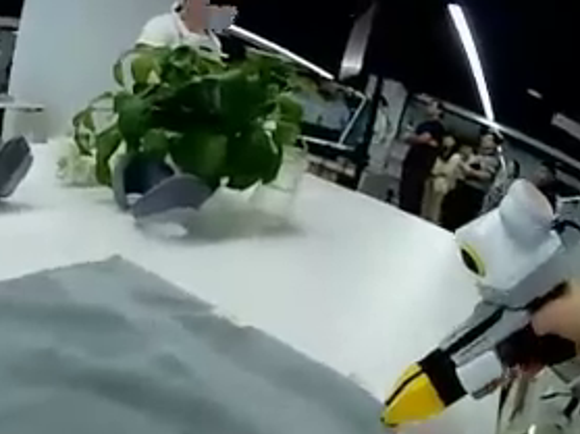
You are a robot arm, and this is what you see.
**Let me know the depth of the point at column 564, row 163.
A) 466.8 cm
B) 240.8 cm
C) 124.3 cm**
A

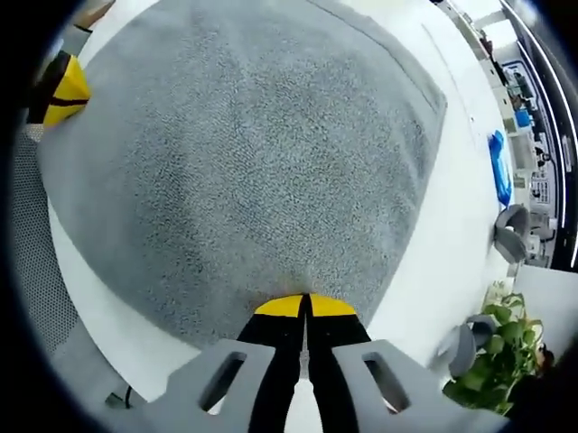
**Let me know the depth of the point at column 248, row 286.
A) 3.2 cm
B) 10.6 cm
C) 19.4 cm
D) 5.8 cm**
B

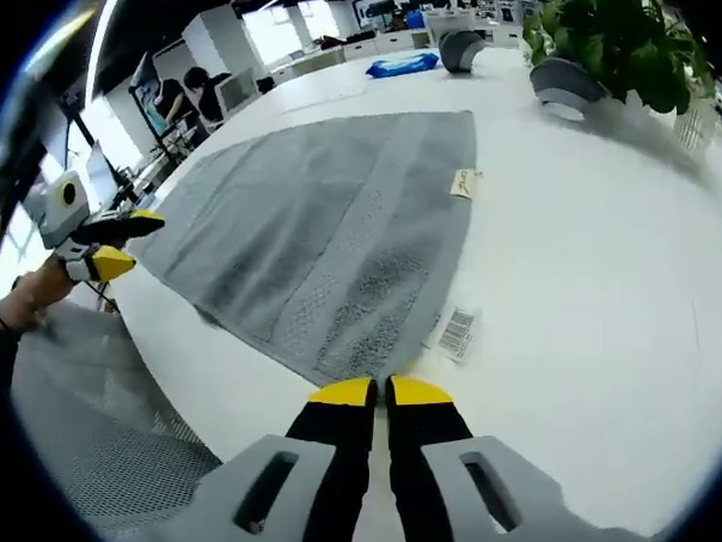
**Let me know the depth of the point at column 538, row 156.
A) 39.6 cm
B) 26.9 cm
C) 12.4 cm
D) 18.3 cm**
D

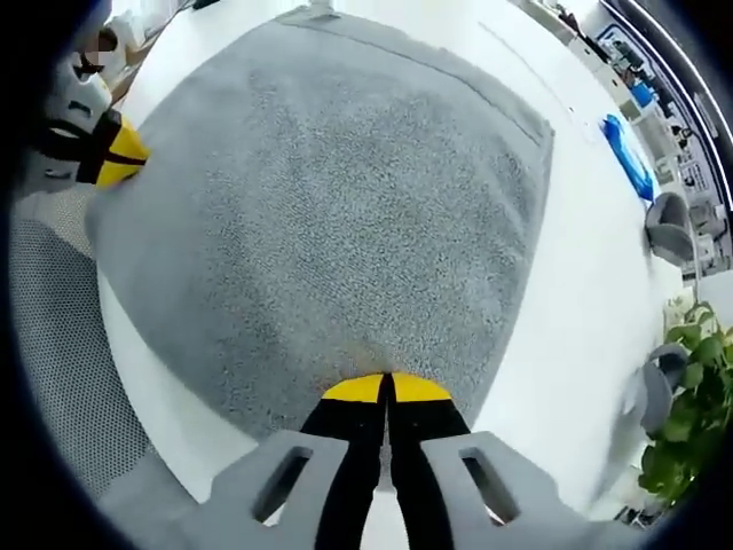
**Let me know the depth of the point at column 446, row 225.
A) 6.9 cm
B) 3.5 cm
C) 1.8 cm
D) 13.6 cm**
D

